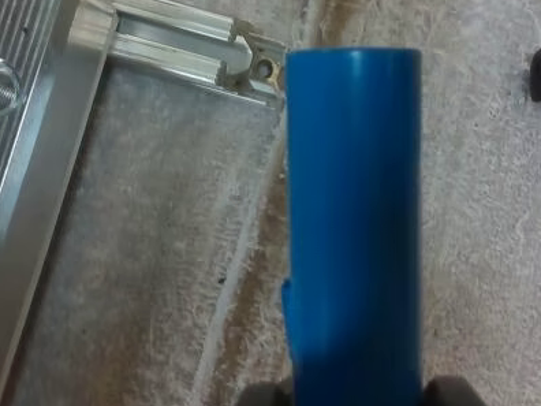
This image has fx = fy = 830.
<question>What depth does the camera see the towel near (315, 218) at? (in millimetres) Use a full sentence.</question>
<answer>The camera can't see the towel from here.</answer>
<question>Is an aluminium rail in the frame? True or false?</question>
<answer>true</answer>
